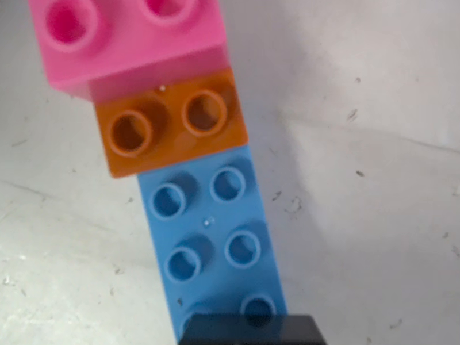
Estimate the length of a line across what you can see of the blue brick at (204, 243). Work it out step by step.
Actual size ≈ 2.9 cm
Edges: (156, 255), (267, 229)
Size in pixels = √((267 − 156)² + (255 − 229)²) = 114 px
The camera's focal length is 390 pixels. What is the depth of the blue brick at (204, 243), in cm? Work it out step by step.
Depth = focal length × actual size / size in pixels = 390 × 2.9 / 114 = 9.9 cm
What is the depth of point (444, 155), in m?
0.125
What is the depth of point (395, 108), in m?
0.125
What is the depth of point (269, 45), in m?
0.124
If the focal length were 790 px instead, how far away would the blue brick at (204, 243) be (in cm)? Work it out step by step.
Depth = focal length × actual size / size in pixels = 790 × 2.9 / 114 = 20.1 cm
